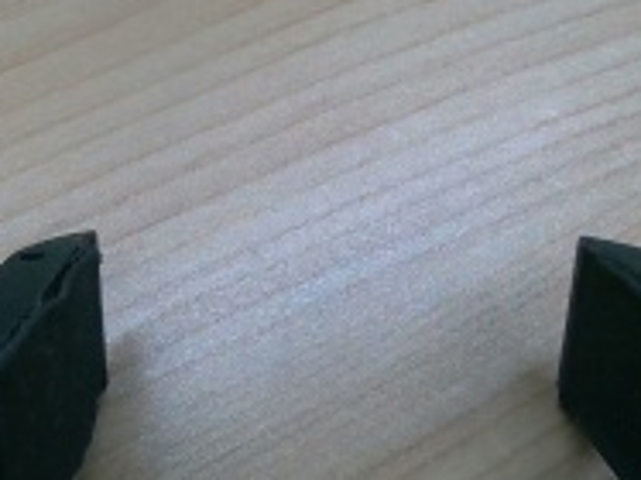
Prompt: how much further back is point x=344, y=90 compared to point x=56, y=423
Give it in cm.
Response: Looks like 5.7cm.

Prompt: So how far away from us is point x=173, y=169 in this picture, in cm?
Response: That's 12.3cm.

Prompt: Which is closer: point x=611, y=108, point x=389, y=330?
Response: Point x=389, y=330 is nearer the lens.

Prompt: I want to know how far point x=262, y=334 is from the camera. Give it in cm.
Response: The camera is 10.9cm from point x=262, y=334.

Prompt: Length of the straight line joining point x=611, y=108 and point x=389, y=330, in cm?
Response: Close to 6.1cm.

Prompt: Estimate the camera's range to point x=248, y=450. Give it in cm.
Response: I'd estimate 10.0cm.

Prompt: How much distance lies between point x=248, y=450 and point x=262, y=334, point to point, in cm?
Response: Estimated: 1.7cm.

